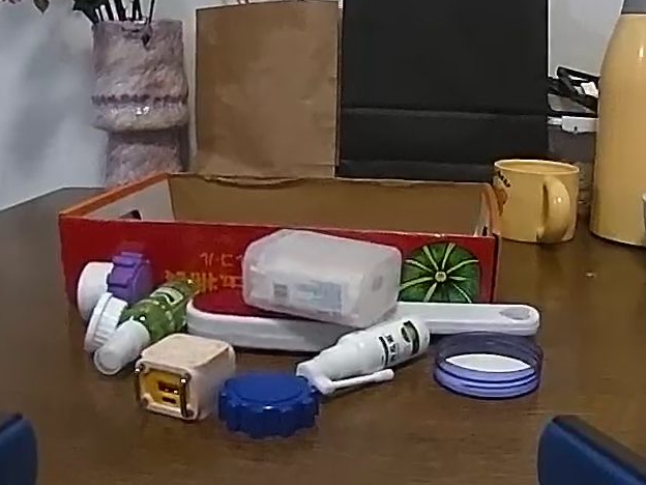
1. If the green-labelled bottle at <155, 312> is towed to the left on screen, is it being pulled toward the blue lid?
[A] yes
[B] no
B
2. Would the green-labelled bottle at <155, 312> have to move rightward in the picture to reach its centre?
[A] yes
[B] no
A
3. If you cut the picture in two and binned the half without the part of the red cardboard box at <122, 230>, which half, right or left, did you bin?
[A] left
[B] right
B
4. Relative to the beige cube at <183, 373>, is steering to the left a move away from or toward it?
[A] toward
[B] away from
A
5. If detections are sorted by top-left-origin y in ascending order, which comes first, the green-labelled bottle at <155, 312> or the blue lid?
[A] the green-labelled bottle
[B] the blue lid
A
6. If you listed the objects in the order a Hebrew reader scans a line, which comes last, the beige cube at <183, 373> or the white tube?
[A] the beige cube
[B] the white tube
A
